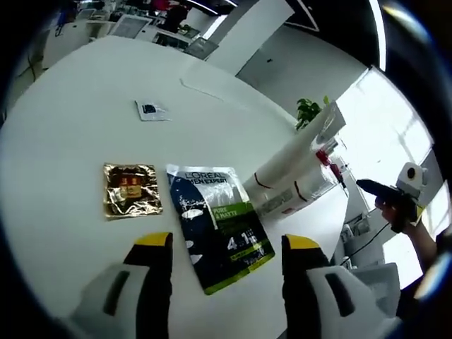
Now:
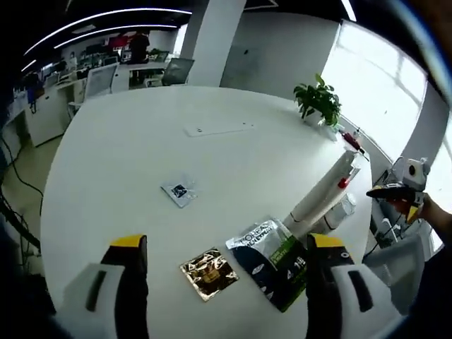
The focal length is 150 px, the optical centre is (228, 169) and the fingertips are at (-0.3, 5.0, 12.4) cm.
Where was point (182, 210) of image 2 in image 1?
[142, 123]
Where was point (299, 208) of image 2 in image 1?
[264, 168]
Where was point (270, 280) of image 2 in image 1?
[202, 236]
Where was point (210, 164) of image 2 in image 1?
[189, 107]
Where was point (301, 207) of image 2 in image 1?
[268, 168]
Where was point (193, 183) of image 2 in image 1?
[165, 110]
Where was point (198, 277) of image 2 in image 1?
[115, 186]
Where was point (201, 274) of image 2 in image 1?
[121, 182]
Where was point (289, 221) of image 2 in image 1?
[251, 183]
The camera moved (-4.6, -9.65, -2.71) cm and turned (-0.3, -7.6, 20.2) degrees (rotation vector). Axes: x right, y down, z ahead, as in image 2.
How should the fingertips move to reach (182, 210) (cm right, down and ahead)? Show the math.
Same point in image 1: (142, 123)
Lens distortion: too large to triangulate
Depth by eye ≈ 23.9 cm
Right of the camera ≈ -7.9 cm
Down from the camera ≈ 7.0 cm
From the fingertips = (right, down, depth) − fingertips = (-7.9, 7.0, 23.9) − (-0.3, 5.0, 12.4) = (-7.6, 2.0, 11.5) cm
Between the fingers? no
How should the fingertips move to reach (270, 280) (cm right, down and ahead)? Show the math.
Same point in image 1: (202, 236)
Lens distortion: too large to triangulate
Depth by eye ≈ 17.7 cm
Right of the camera ≈ 6.4 cm
Down from the camera ≈ 17.0 cm
From the fingertips = (right, down, depth) − fingertips = (6.4, 17.0, 17.7) − (-0.3, 5.0, 12.4) = (6.7, 12.0, 5.3) cm
Between the fingers? no
